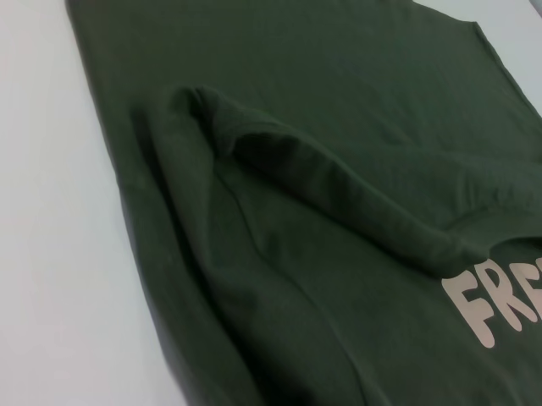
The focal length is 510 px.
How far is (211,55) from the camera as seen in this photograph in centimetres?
30.4

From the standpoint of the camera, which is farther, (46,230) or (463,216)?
(463,216)

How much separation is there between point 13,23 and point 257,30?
160mm

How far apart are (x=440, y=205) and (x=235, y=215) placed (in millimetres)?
175

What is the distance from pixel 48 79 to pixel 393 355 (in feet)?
0.669

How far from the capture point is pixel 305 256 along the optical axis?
254 mm

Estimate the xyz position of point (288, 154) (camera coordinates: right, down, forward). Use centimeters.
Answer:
(1.2, -2.6, 25.7)

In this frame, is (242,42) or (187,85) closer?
(187,85)

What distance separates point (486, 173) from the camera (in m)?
0.419

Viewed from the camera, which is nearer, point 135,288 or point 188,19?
point 135,288

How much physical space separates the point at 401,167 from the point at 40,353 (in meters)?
0.258

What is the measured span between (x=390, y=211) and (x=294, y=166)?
0.059 m

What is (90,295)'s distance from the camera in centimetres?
18.8

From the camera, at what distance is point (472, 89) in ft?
1.664

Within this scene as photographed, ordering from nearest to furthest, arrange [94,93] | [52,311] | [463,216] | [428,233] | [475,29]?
[52,311]
[94,93]
[428,233]
[463,216]
[475,29]

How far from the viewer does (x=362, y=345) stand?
240 millimetres

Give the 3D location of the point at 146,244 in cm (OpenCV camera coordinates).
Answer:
(-4.8, 1.5, 21.0)

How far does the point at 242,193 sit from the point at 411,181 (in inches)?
5.81

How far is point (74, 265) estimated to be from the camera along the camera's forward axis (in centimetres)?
19.1

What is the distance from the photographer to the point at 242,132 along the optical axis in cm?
24.4

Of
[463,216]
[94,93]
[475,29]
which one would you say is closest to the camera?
[94,93]

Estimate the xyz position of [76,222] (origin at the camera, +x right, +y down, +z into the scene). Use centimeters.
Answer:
(-7.3, 0.6, 20.2)

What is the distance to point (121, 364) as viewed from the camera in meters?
0.181
